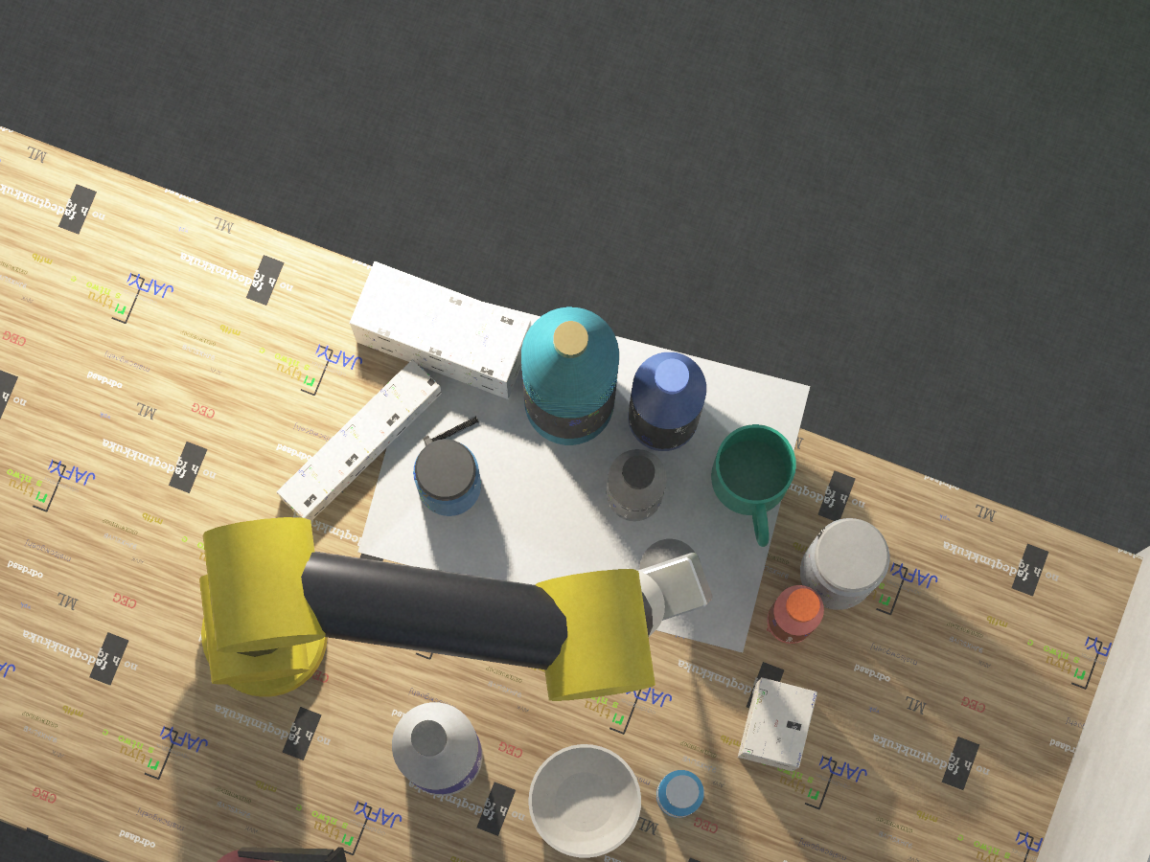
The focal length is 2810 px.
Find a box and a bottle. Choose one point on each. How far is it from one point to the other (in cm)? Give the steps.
Box: pixel (440, 329), depth ≈ 265.7 cm
Bottle: pixel (569, 374), depth ≈ 247.3 cm
Offset in the image plane ≈ 13.1 cm
Depth offset = 265.7 - 247.3 = 18.4 cm
Total distance = √(offset in the image plane² + depth offset²) = √(13.1² + 18.4²) = 22.6 cm
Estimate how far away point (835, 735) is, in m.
2.690
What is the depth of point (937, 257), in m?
3.678
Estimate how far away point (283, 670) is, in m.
2.560
